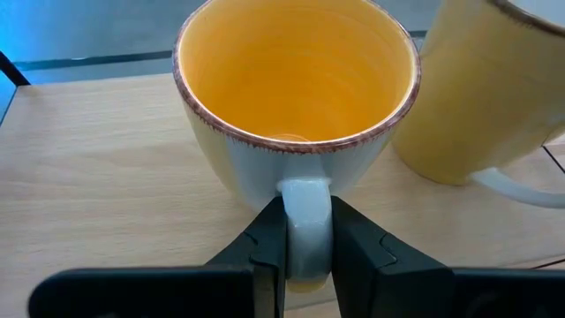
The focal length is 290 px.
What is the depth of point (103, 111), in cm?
22.6
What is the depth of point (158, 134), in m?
0.22
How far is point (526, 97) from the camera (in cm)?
13.1
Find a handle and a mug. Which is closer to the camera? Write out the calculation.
Handle: at (306, 200), depth ≈ 8.7 cm
Mug: at (297, 69), depth ≈ 14.2 cm
Depths: 8.7 < 14.2
Answer: handle
